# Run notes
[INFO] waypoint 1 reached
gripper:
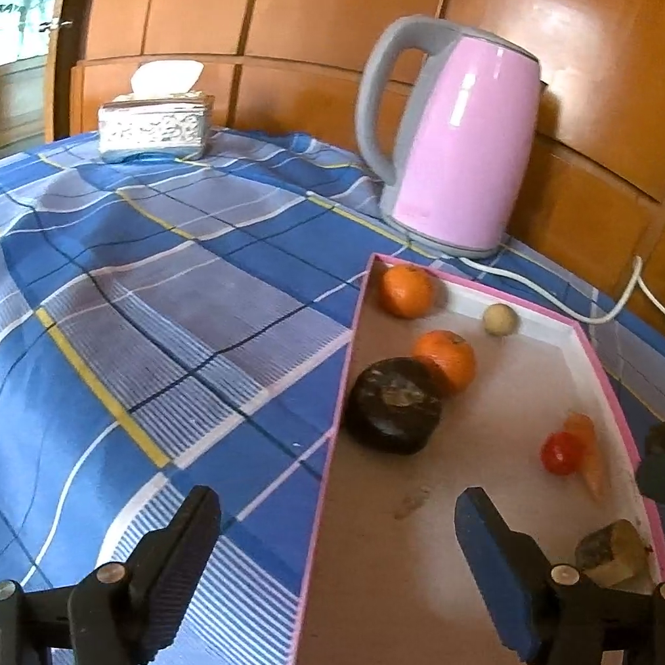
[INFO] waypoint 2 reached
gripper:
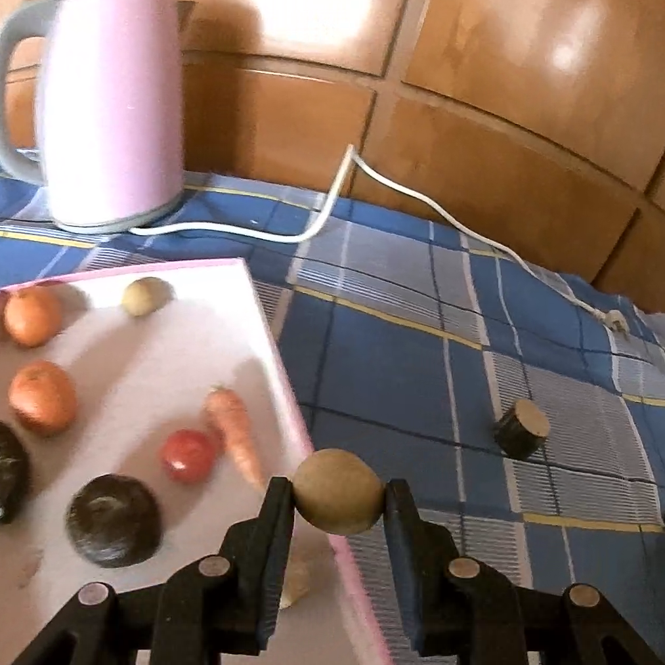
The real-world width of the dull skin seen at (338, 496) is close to 28 mm.
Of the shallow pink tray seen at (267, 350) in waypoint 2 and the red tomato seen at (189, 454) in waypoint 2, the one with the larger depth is the shallow pink tray.
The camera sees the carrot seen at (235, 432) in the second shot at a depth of 196 mm.
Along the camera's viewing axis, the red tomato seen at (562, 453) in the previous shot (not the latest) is 200 mm out.
